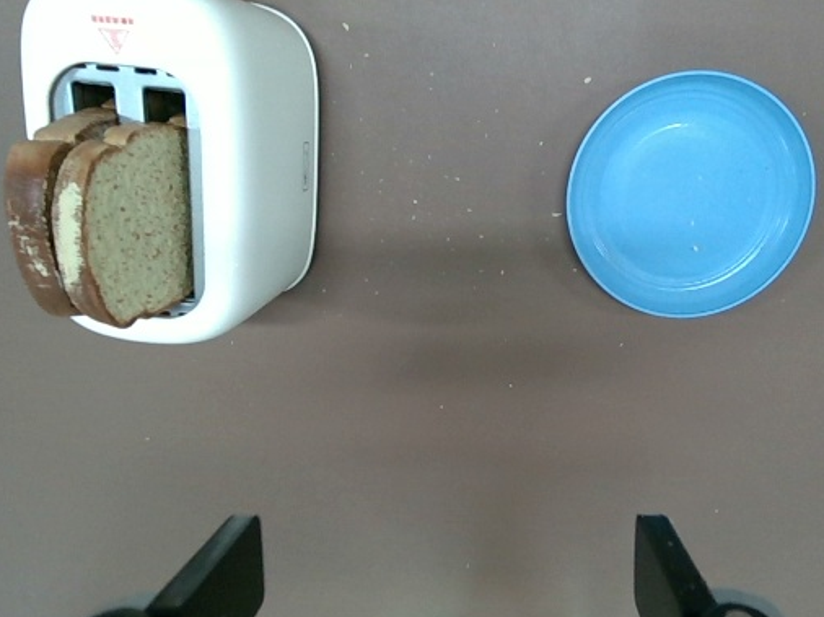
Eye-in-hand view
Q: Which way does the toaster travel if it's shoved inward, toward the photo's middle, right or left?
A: Right
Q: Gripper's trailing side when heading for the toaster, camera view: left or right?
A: Right
